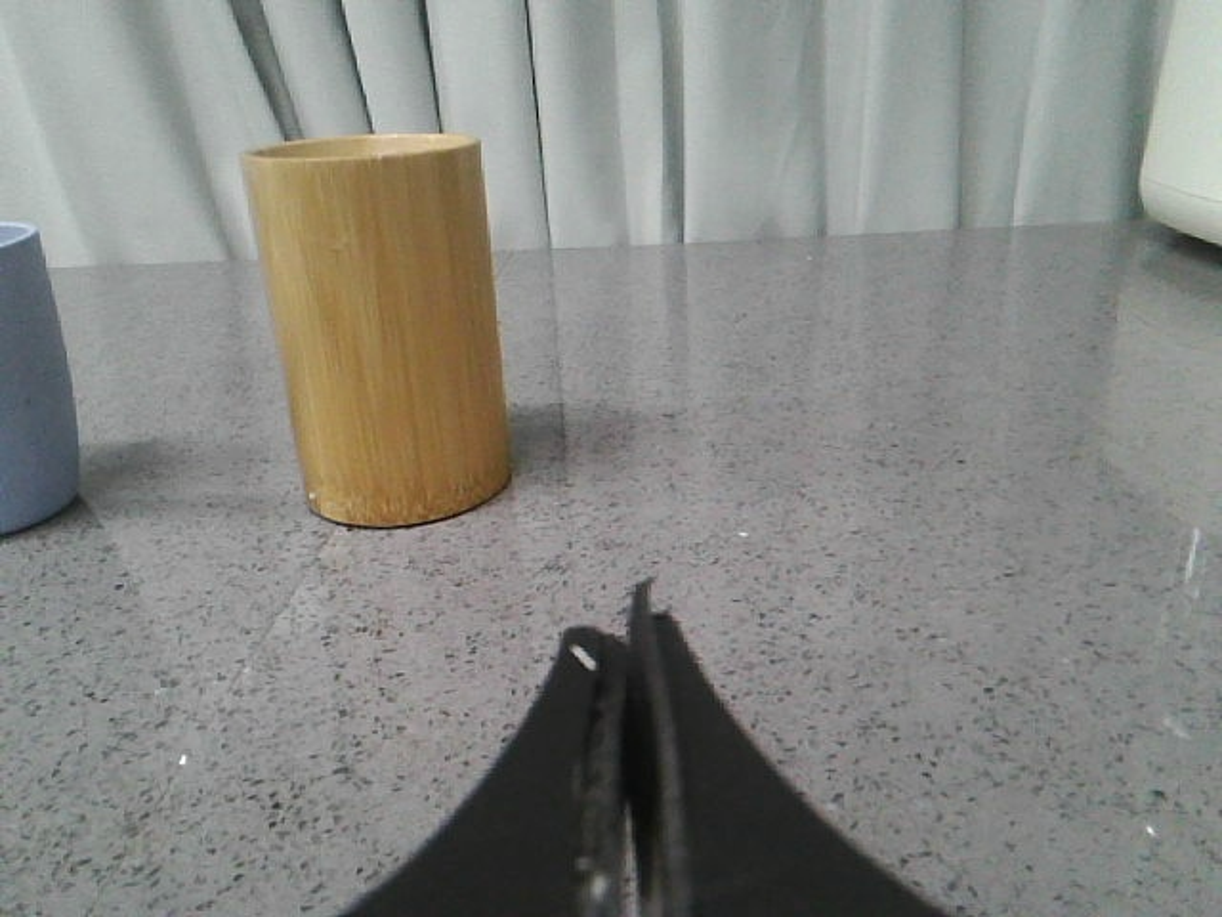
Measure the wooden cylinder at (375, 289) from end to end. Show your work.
Actual size ≈ 15.0 cm
Edges: (358, 136), (401, 523)
Apparent size = √((401 − 358)² + (523 − 136)²) = 389 px
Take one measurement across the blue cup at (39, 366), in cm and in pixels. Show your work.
Actual size ≈ 10.5 cm
Edges: (39, 237), (39, 520)
Apparent size = 520 − 237 = 283 px
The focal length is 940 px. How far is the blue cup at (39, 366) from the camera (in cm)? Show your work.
Depth = focal length × actual size / apparent size = 940 × 10.5 / 283 = 34.9 cm
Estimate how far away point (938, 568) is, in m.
0.299
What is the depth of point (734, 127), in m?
0.715
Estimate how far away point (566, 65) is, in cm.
70.6
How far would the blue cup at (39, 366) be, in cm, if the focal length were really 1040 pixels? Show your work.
Depth = focal length × actual size / apparent size = 1040 × 10.5 / 283 = 38.6 cm
